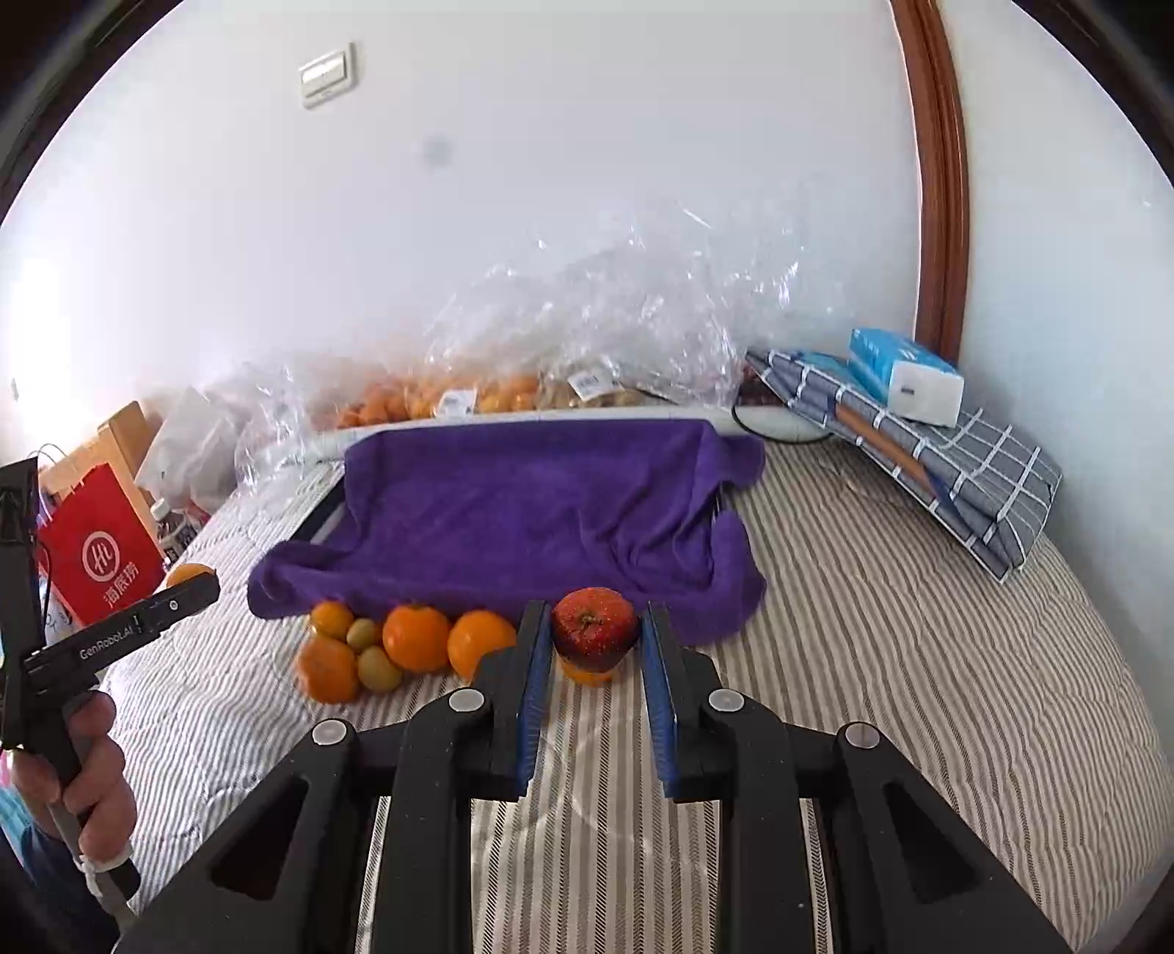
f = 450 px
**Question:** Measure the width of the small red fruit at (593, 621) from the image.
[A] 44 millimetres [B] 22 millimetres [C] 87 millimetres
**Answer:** [B]

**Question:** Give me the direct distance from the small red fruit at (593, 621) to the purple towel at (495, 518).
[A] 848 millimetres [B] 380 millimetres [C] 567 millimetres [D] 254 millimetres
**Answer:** [D]

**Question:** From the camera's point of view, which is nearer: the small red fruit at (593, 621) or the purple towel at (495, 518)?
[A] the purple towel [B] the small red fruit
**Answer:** [B]

